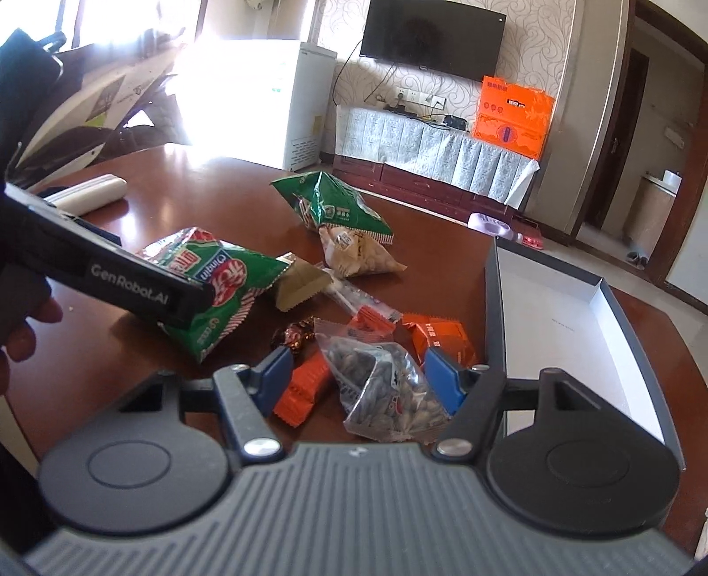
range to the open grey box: 33.4 centimetres
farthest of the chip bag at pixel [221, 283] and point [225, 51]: point [225, 51]
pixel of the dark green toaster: no dark green toaster visible
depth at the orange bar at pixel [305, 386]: 19.4 centimetres
